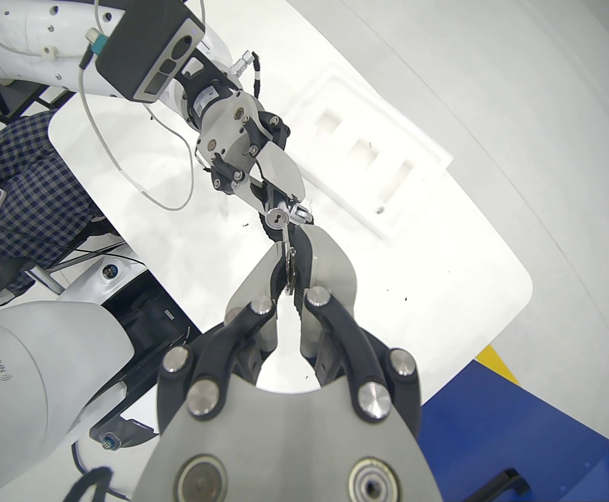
In this photo, which way must the white foam tray seen at [375, 156] travel vertically to reach the key: up or down?
down
Suppose the white foam tray seen at [375, 156] doesn't move. Would the keyhole have to travel farther from the camera or closer to the camera to reach it?
farther
In the frame, is the keyhole to the right or to the left of the white foam tray seen at [375, 156]?
left
Is the white foam tray seen at [375, 156] narrow enough for a parallel gripper with a 400 mm stroke?
yep
The key is staying where it is; to get the keyhole there, must it go farther from the camera or closer to it?
closer
